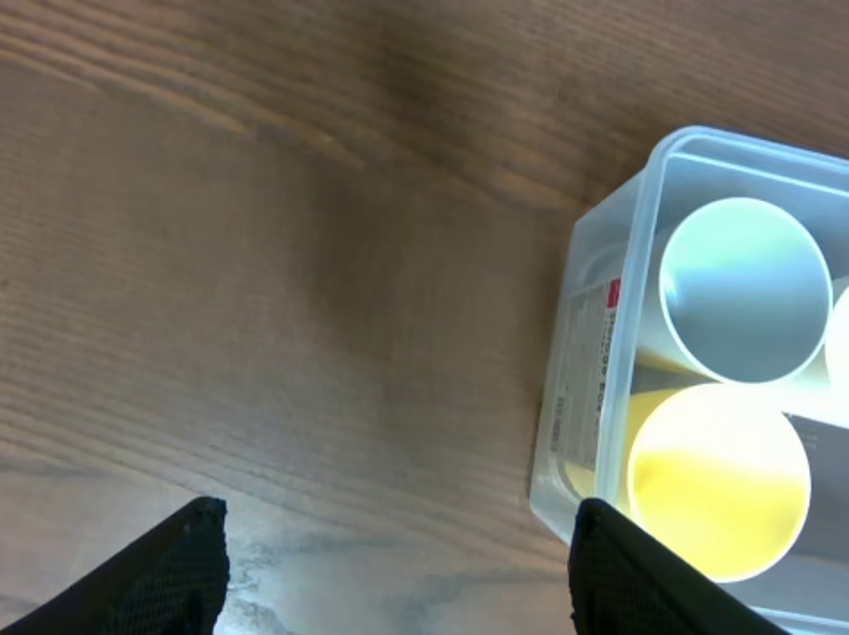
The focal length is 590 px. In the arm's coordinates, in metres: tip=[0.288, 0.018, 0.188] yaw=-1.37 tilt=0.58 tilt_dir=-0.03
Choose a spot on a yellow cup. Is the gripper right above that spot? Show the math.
Yellow cup: pixel (718, 483)
Going straight down, the gripper lands at: (325, 434)
Error right in the picture ≈ 0.160 m
Error up in the picture ≈ -0.015 m
Picture right, in the arm's axes = (cos(yaw), sin(yaw)) = (cos(-1.37), sin(-1.37)) = (0.199, -0.980)
Picture up, in the arm's axes = (-sin(yaw), cos(yaw)) = (0.980, 0.199)
Move = error right × picture right + error up × picture up = 0.160 × (0.199, -0.980) + (-0.015) × (0.980, 0.199) = (0.017, -0.160) m
Goal = tip + move = (0.288, 0.018) + (0.017, -0.160) = (0.305, -0.142) m
Distance to move = √(0.017² + (-0.160)²) = 0.161 m
Lined up (within 0.02 m)? 0.161 ≥ 0.02, so no
